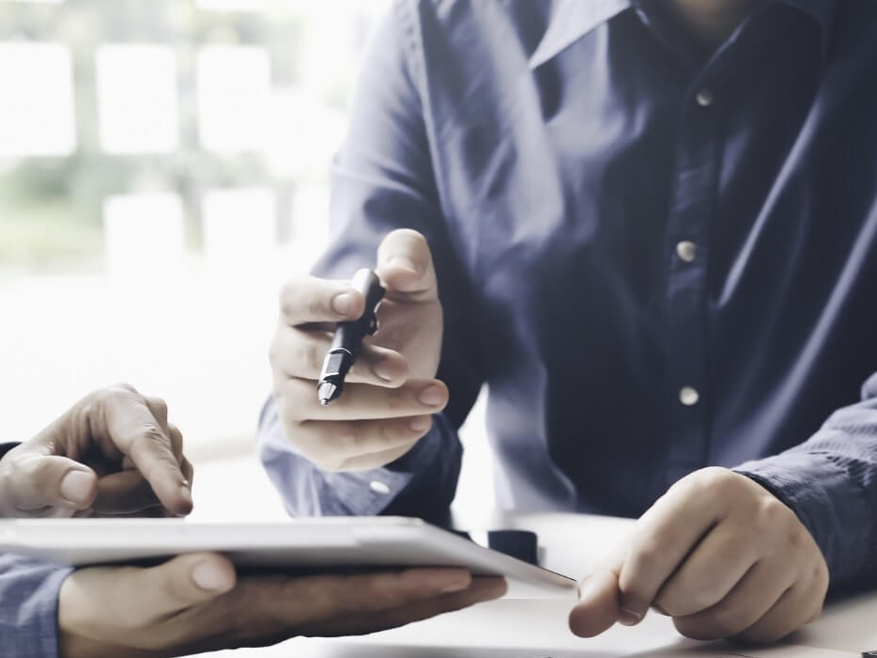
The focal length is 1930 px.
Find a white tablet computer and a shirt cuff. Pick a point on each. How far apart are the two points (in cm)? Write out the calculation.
White tablet computer: at (263, 544), depth ≈ 67.2 cm
Shirt cuff: at (822, 508), depth ≈ 83.7 cm
Gap across the image ≈ 21.3 cm
Depth gap = 83.7 - 67.2 = 16.5 cm
Total distance = √(gap across the image² + depth gap²) = √(21.3² + 16.5²) = 26.9 cm
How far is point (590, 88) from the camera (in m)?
1.199
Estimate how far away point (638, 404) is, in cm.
119.1
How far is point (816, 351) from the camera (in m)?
1.143
